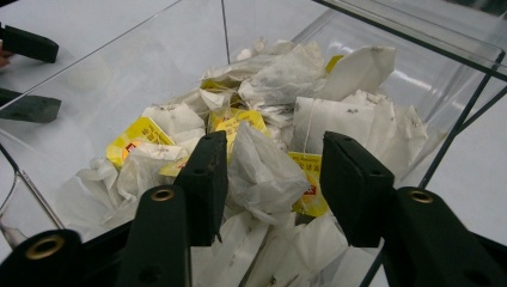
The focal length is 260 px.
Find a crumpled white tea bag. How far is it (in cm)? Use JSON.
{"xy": [263, 173], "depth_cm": 10.4}
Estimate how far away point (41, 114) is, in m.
0.213
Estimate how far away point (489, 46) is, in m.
0.268
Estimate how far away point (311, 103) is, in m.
0.136
